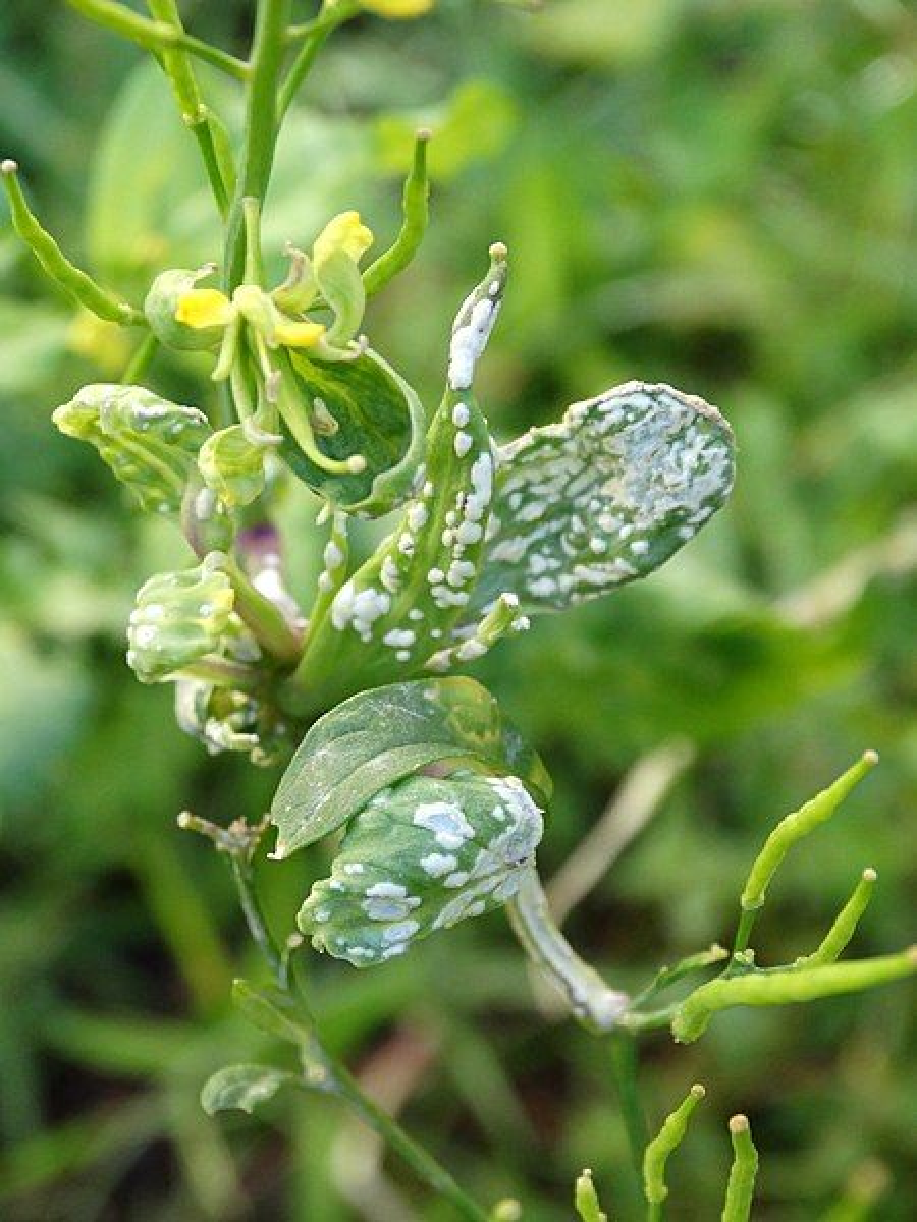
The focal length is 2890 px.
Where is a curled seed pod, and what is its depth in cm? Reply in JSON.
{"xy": [422, 538], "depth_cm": 23.8}
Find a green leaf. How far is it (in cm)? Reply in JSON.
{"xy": [392, 752], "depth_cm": 22.9}
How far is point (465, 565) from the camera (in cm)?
23.9
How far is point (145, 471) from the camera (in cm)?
23.8
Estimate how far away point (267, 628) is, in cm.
24.6
